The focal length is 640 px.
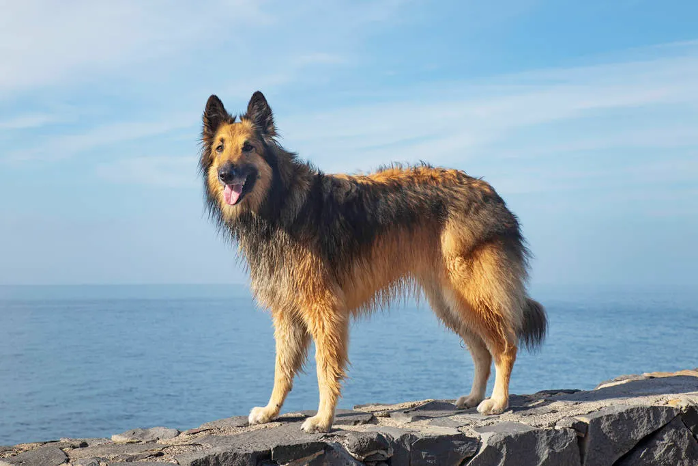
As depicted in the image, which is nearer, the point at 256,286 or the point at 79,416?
the point at 256,286

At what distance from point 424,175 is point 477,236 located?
0.61 metres

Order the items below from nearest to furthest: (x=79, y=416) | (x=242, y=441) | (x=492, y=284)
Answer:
(x=242, y=441), (x=492, y=284), (x=79, y=416)

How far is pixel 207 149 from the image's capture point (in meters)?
4.46

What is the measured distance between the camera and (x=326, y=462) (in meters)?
3.88

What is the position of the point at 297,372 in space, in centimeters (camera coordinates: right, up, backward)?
(-36, -98, -452)

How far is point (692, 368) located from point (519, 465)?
10.8 ft

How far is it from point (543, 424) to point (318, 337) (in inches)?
68.8

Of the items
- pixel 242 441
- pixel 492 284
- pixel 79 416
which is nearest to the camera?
pixel 242 441

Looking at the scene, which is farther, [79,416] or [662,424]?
[79,416]

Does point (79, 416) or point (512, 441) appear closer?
point (512, 441)

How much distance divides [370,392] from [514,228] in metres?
18.2

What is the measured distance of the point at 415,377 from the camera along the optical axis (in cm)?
2645

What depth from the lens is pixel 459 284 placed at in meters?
4.68

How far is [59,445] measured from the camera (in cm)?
405

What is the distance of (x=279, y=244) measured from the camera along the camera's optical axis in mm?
4367

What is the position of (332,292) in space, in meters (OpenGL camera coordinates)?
(-0.11, -0.39, -4.29)

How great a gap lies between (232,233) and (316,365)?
3.68 feet

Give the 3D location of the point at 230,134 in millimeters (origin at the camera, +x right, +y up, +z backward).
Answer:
(-791, 656, -4289)

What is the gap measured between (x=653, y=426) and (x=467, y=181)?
7.57 feet

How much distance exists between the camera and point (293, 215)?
14.3 ft

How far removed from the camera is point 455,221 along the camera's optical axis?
15.3ft

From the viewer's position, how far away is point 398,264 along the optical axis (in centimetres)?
467
